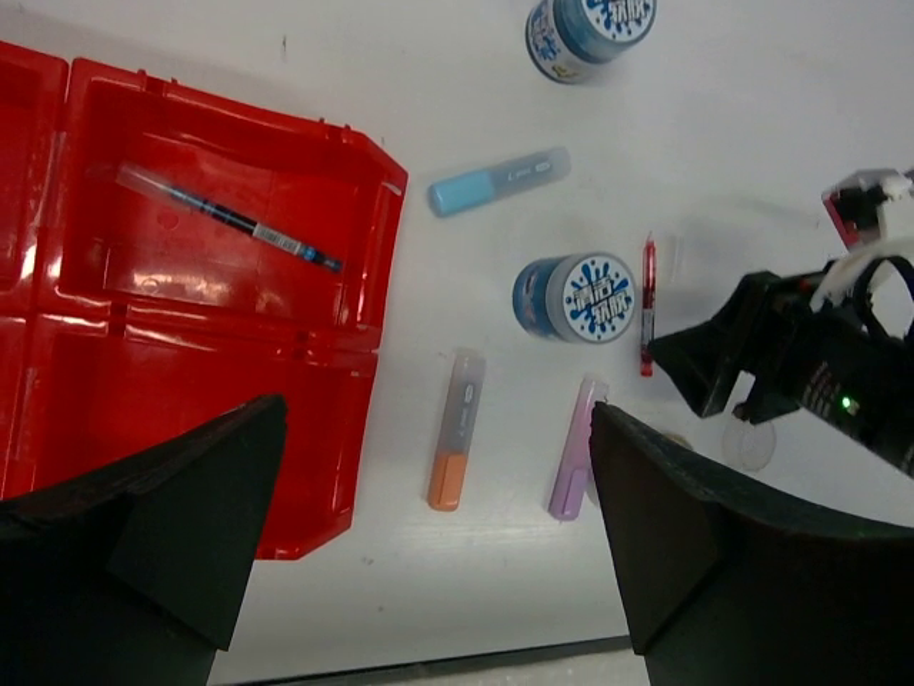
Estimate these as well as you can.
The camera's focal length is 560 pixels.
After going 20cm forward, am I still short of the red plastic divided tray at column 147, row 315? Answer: No
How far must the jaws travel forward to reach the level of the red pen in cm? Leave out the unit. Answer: 25.8
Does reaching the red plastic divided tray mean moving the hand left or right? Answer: left
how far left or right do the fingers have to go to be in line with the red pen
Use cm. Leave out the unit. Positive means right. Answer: 16.7
